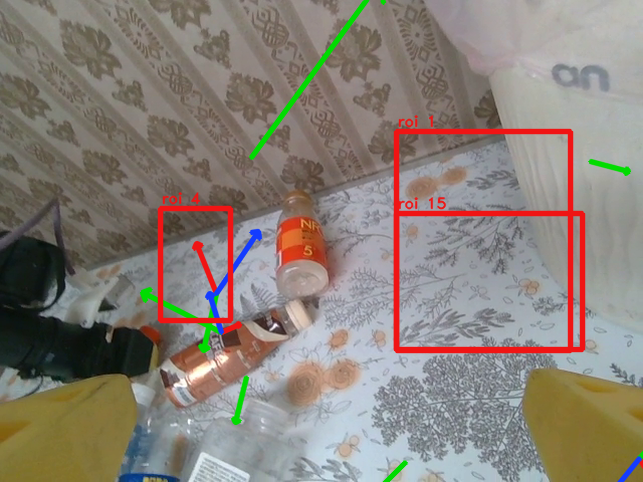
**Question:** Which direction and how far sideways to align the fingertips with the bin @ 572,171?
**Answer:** right 12.8cm

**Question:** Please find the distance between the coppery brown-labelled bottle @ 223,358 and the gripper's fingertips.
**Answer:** 33.3cm

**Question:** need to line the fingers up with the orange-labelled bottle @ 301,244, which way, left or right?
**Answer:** left

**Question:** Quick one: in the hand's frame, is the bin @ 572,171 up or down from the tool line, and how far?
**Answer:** up 2.0cm

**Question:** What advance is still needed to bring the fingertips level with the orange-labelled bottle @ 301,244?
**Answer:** 32.4cm

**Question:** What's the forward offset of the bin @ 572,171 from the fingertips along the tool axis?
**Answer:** 12.6cm

